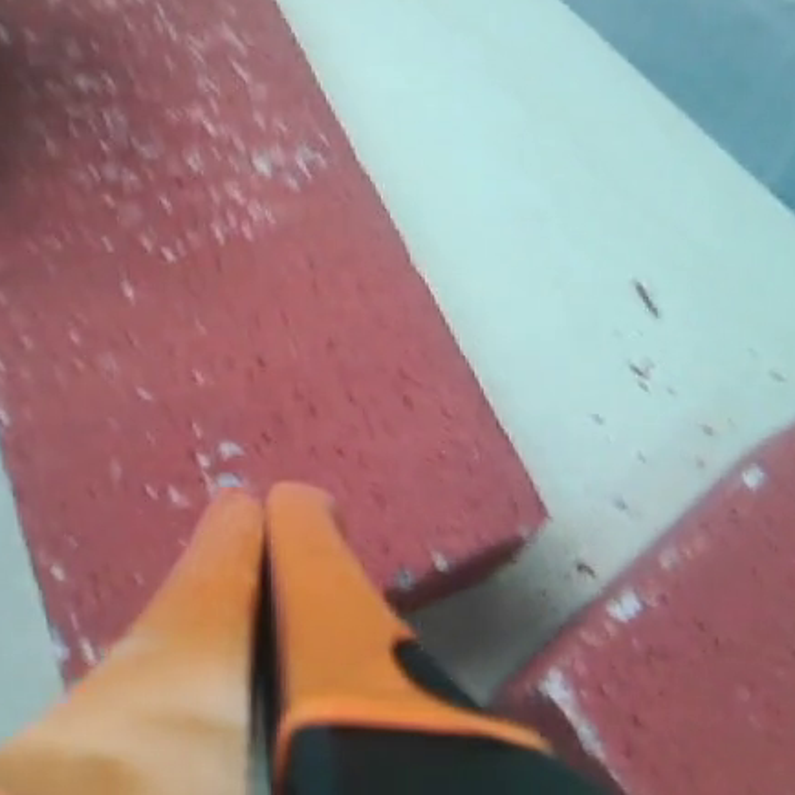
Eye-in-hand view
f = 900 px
Give the straight-line distance between the red brick @ (196, 301) and the tool tip.
[A] 51 mm
[B] 75 mm
[C] 111 mm
[D] 163 mm
-> C
